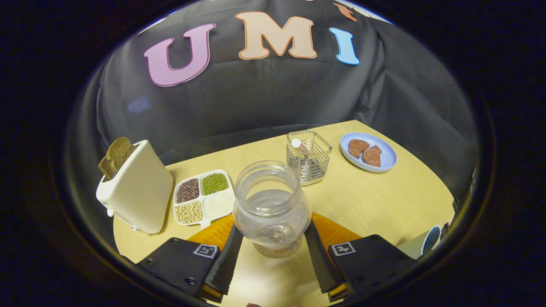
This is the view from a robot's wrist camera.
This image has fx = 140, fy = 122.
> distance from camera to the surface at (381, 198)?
roughly 27.5 centimeters
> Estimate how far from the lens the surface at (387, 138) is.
roughly 51.9 centimeters
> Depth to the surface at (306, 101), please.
roughly 59.2 centimeters
